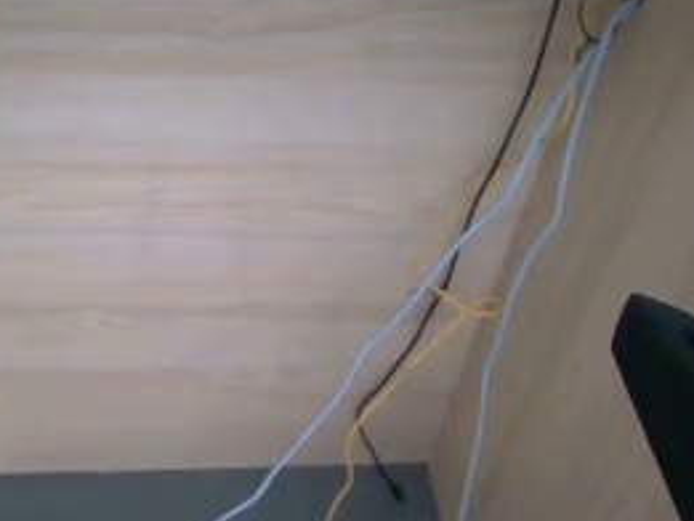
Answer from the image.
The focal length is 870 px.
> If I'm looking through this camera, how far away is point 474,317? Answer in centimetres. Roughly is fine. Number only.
114
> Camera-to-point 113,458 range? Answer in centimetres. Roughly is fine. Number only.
121
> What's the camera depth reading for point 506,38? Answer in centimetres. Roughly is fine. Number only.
91
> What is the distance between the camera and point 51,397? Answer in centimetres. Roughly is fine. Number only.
111
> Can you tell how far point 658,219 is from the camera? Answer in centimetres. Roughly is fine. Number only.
81
